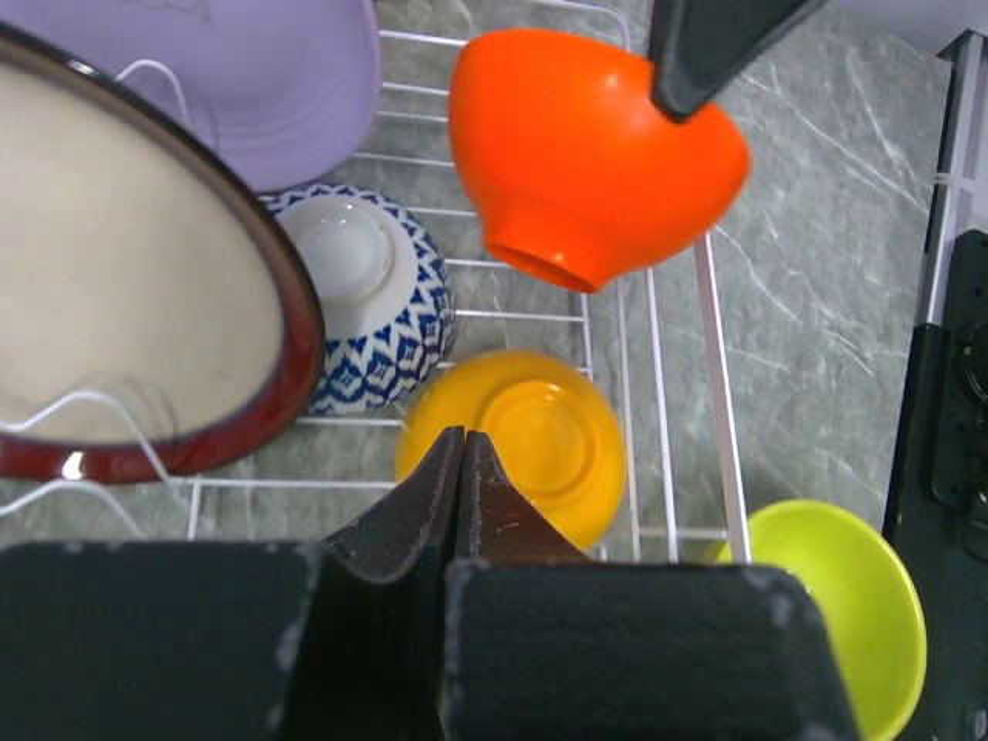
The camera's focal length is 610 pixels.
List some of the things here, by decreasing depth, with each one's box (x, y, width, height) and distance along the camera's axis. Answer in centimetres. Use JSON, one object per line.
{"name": "white wire dish rack", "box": [0, 0, 750, 562], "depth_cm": 30.6}
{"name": "lime green bowl", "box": [749, 500, 177, 241], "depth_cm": 29.7}
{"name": "purple plate", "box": [0, 0, 381, 191], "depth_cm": 26.7}
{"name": "blue and white bowl", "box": [262, 184, 192, 231], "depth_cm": 25.8}
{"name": "yellow bowl", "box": [395, 350, 230, 200], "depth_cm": 24.8}

